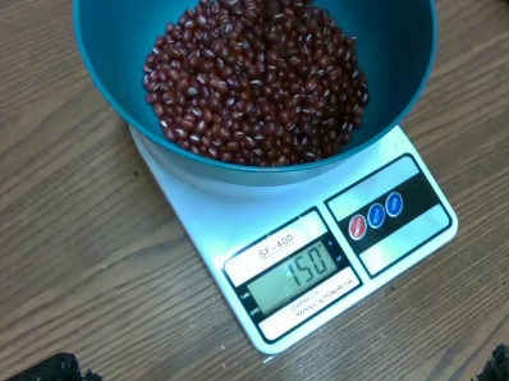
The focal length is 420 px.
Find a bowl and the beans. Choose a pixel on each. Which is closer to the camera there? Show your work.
Bowl: pixel (108, 51), depth ≈ 19.9 cm
Beans: pixel (255, 83), depth ≈ 22.7 cm
Comparison: 19.9 < 22.7
Closer: bowl
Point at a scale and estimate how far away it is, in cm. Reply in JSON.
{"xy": [381, 237], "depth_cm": 25.8}
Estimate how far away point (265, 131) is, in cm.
22.4
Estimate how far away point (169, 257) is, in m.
0.258
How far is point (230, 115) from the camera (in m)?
0.224
